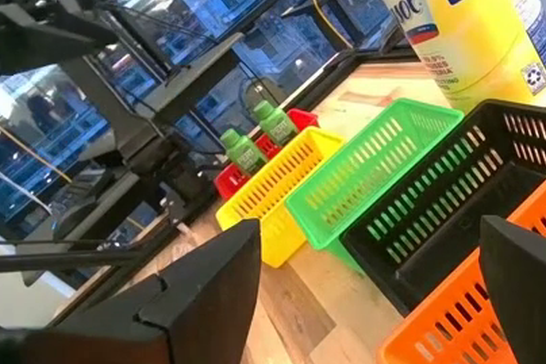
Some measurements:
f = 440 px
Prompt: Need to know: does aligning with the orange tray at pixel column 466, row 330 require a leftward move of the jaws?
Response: no

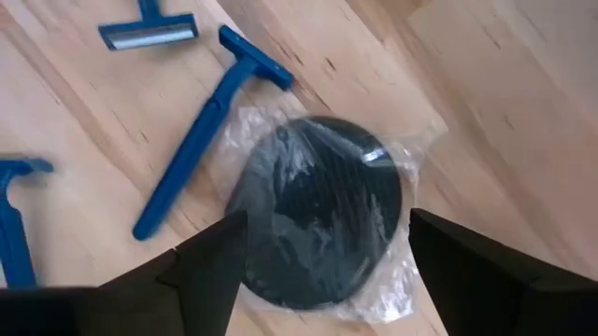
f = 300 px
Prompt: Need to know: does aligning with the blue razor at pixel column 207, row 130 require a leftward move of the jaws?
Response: yes

